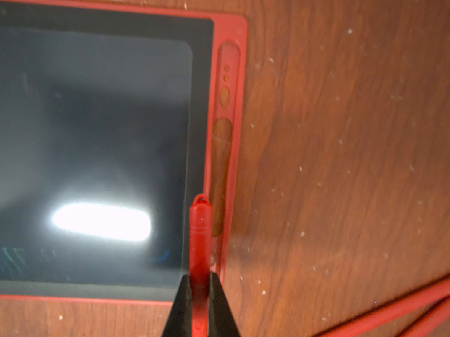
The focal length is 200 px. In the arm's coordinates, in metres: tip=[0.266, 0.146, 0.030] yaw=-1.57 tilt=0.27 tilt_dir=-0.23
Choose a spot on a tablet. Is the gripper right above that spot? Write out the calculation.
Tablet: at (233, 26)
Where the gripper would land: (201, 261)
Error right in the picture ~ 0.014 m
Error up in the picture ~ 0.111 m
Picture right, in the arm's axes = (cos(yaw), sin(yaw)) = (cos(-1.57), sin(-1.57)) = (0.001, -1.000)
Picture up, in the arm's axes = (-sin(yaw), cos(yaw)) = (1.000, 0.001)
Move = error right * picture right + error up * picture up = 0.014 * (0.001, -1.000) + 0.111 * (1.000, 0.001) = (0.111, -0.014) m
Goal = tip + move = (0.266, 0.146) + (0.111, -0.014) = (0.377, 0.132) m
Distance to move = sqrt(0.111**2 + (-0.014)**2) = 0.112 m
Lined up (within 0.02 m)? 0.112 >= 0.02, so no
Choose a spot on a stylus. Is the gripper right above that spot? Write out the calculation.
Stylus: at (200, 238)
Where the gripper would land: (201, 261)
Error right in the picture ~ -0.002 m
Error up in the picture ~ 0.029 m
Picture right, in the arm's axes = (cos(yaw), sin(yaw)) = (cos(-1.57), sin(-1.57)) = (0.001, -1.000)
Picture up, in the arm's axes = (-sin(yaw), cos(yaw)) = (1.000, 0.001)
Move = error right * picture right + error up * picture up = -0.002 * (0.001, -1.000) + 0.029 * (1.000, 0.001) = (0.029, 0.002) m
Goal = tip + move = (0.266, 0.146) + (0.029, 0.002) = (0.295, 0.148) m
Distance to move = sqrt(0.029**2 + 0.002**2) = 0.029 m
Lined up (within 0.02 m)? 0.029 >= 0.02, so no
